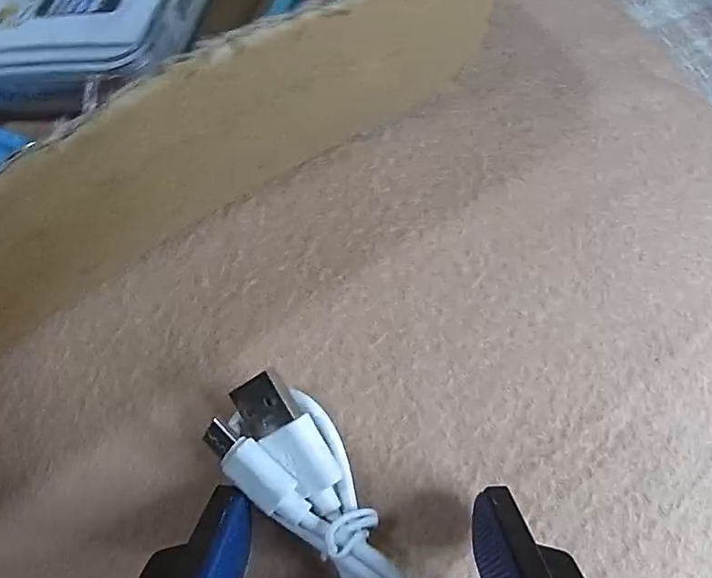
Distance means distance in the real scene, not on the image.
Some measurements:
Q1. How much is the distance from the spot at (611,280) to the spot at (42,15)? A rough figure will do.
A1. Approx. 18 cm

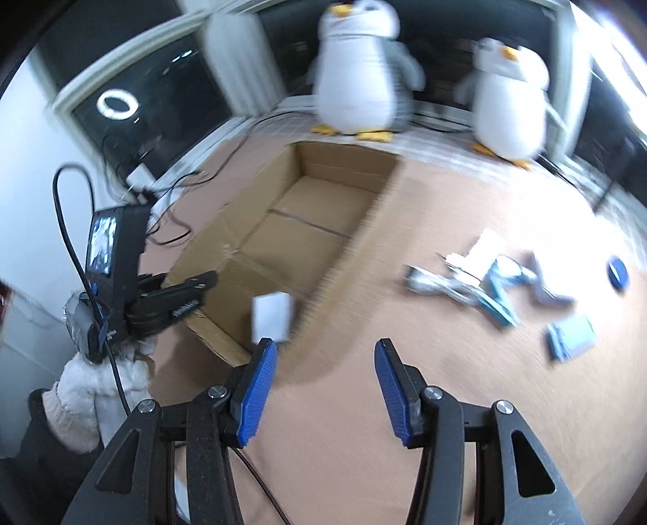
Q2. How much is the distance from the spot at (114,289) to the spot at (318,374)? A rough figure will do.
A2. Approx. 19 cm

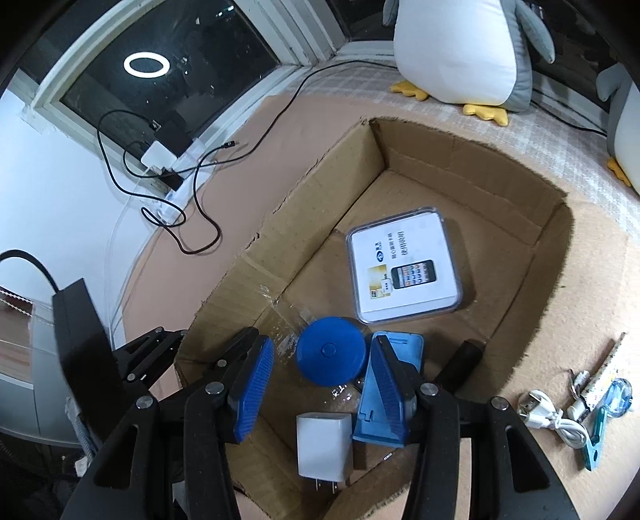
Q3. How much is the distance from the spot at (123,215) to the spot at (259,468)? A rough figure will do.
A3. Approx. 43 cm

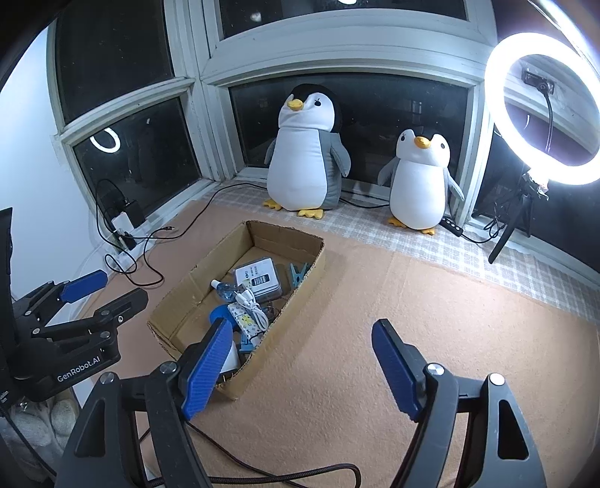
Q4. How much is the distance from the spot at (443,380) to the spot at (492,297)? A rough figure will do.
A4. Approx. 38 cm

